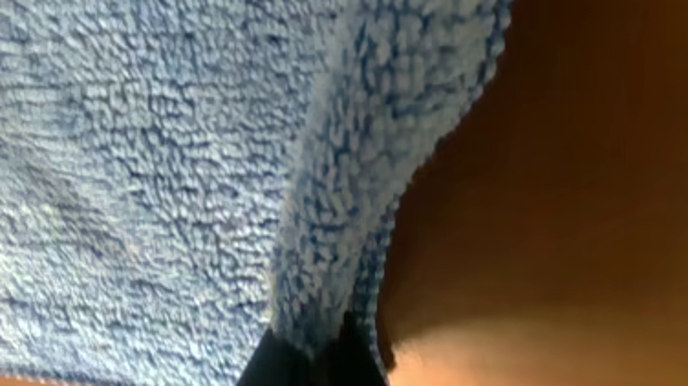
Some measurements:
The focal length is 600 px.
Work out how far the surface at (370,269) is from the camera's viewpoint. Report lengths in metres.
Roughly 0.09 metres.

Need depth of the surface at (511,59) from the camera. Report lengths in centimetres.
Roughly 7 centimetres.

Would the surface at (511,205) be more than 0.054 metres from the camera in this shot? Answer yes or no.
Yes.

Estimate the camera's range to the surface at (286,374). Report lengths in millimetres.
Roughly 72 millimetres.

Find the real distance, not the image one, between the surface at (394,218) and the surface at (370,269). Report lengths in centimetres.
Roughly 1 centimetre.

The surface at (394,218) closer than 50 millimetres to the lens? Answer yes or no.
No.

